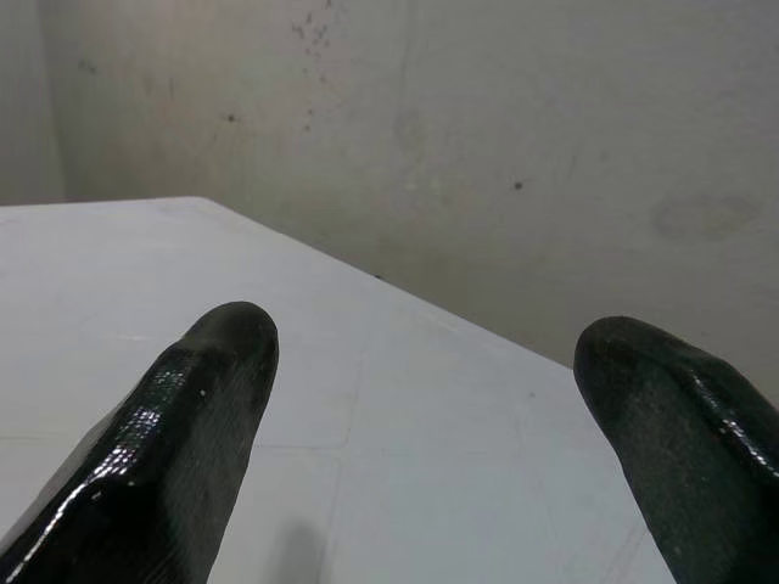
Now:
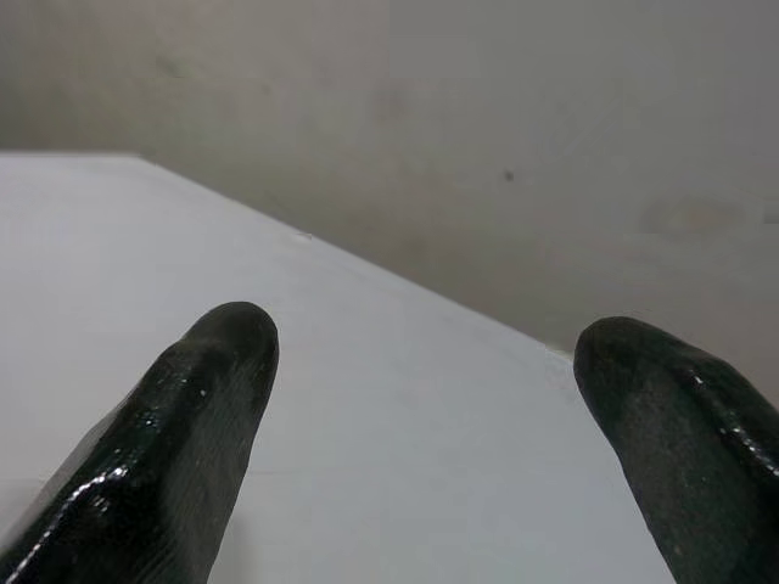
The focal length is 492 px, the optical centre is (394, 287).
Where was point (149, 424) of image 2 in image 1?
on the gripper
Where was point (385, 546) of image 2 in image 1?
[276, 506]
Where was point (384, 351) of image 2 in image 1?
[359, 350]
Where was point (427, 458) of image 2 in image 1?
[360, 441]
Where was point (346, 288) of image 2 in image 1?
[344, 298]
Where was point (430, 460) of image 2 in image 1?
[361, 443]
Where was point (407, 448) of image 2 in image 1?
[343, 431]
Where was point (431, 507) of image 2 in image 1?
[341, 481]
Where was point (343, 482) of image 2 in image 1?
[263, 452]
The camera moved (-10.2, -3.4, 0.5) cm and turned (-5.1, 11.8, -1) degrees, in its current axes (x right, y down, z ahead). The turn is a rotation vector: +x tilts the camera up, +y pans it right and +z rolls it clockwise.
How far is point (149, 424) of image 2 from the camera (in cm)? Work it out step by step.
In image 1: it moves with the camera, so can't triangulate
Depth by eye ≈ 6.0 cm
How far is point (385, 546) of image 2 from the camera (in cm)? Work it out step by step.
In image 1: (276, 506)
Lens distortion: small
Without the rotation = (276, 506) rotated by (5.1, -11.8, 1) degrees = (164, 466)
Shift in x = 164 - 385 = -221 px
Pixels from centre = 164 - 394 = -230 px
Depth = (focal length · move right - pixels from centre · move ahead) / shift = (492 · (-10.2) - (-230) · 0.5) / (-221) = (-5018.4 - (-115)) / (-221) = -4903.4 / (-221) = 22.2 cm
